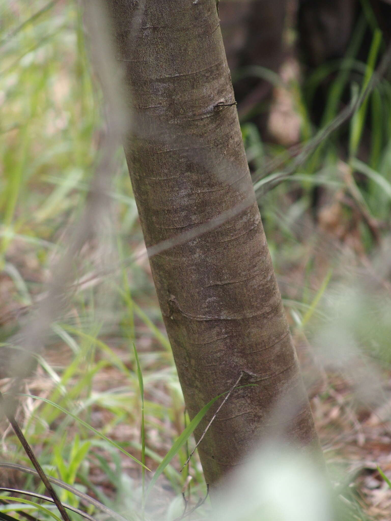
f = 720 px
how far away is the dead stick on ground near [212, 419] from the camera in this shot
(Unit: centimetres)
64.4 cm

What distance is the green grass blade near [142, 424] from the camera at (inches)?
24.6 in

